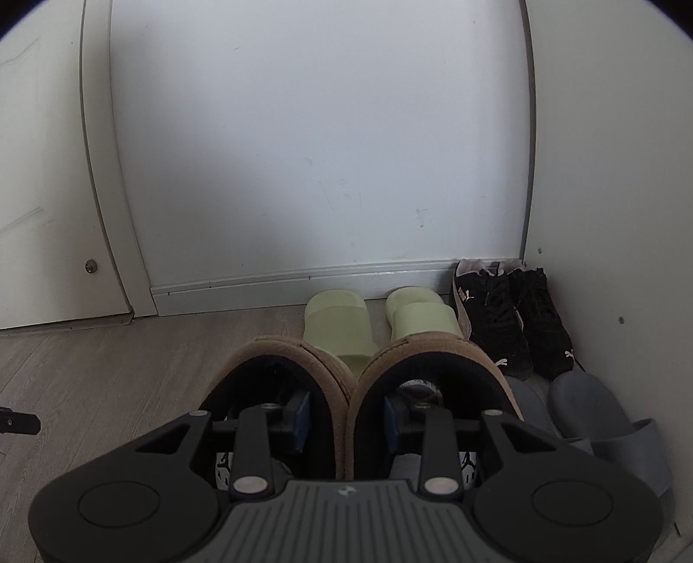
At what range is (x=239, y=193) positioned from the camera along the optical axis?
482 mm

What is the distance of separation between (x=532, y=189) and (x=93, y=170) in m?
0.814

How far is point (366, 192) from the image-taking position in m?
0.498

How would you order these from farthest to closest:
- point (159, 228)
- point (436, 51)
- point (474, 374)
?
point (159, 228)
point (436, 51)
point (474, 374)

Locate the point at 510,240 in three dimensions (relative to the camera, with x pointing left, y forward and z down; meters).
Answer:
(-0.305, 0.554, -0.135)

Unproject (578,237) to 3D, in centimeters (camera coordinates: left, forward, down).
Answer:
(-35.2, 39.9, -11.3)

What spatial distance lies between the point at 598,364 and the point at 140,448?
52.1cm

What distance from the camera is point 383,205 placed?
51.2cm

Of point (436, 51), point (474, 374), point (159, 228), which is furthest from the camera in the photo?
point (159, 228)

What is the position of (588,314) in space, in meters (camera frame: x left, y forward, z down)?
(-0.362, 0.395, 0.005)

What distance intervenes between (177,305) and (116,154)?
0.318 metres

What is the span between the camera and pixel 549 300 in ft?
1.422

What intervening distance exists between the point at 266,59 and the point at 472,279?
0.465 m

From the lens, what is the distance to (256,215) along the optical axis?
1.659 ft

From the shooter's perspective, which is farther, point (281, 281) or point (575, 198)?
point (281, 281)

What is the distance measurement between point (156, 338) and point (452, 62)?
2.293 ft

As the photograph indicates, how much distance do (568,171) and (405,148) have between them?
0.267 m

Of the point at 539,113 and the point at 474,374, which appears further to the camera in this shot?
the point at 539,113

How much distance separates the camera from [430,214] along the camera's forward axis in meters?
0.524

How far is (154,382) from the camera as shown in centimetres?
42.3

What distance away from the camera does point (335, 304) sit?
0.502 m

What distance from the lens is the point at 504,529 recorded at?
1.59 inches

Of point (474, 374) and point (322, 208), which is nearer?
point (474, 374)
